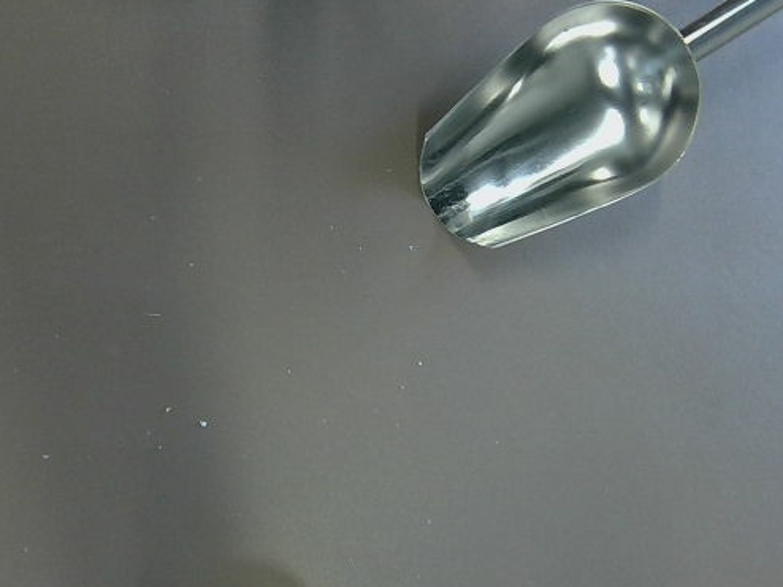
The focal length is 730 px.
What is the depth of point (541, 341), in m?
0.402
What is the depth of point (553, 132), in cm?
37.3
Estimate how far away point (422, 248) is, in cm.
39.3
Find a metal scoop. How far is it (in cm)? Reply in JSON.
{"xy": [587, 111], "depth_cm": 37.3}
